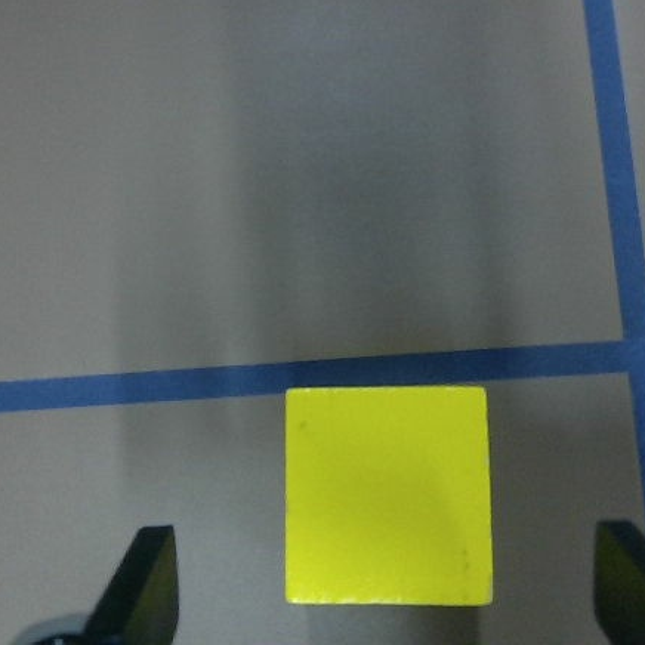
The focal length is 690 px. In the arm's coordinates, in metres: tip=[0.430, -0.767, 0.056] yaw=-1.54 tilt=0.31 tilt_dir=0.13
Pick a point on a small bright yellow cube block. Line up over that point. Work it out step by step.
Small bright yellow cube block: pixel (386, 494)
Where the gripper would land: (380, 535)
Offset right in the image ~ 0.001 m
Offset up in the image ~ 0.010 m
Image right, in the arm's axes = (cos(yaw), sin(yaw)) = (cos(-1.54), sin(-1.54)) = (0.031, -1.000)
Image up, in the arm's axes = (-sin(yaw), cos(yaw)) = (1.000, 0.031)
Move = offset right * image right + offset up * image up = 0.001 * (0.031, -1.000) + 0.010 * (1.000, 0.031) = (0.010, -0.001) m
Target = tip + move = (0.430, -0.767) + (0.010, -0.001) = (0.440, -0.768) m
Length of the move = sqrt(0.010**2 + (-0.001)**2) = 0.010 m
Lined up to begin with (within 0.02 m)? 0.010 < 0.02, so yes
